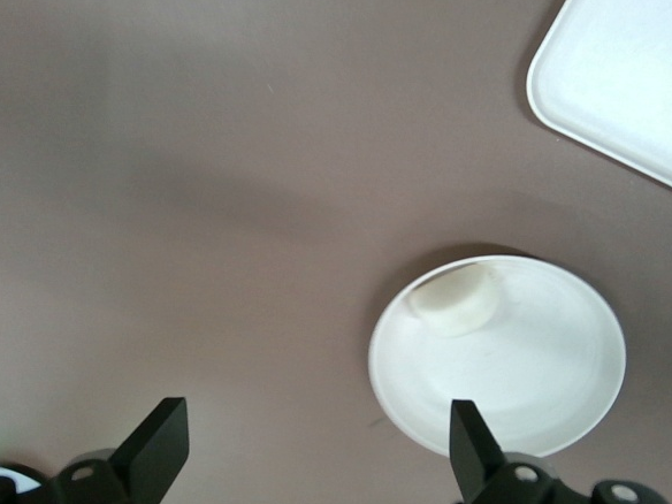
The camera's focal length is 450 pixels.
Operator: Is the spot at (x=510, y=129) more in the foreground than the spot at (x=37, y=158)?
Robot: yes
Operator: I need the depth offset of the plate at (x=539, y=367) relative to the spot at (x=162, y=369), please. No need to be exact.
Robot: -0.08 m
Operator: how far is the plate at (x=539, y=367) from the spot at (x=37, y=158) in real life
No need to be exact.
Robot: 0.48 m
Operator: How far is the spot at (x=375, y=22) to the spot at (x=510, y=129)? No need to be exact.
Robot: 0.12 m
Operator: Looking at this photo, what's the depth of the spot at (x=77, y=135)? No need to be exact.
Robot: 0.38 m
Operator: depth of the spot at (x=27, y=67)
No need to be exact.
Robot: 0.37 m
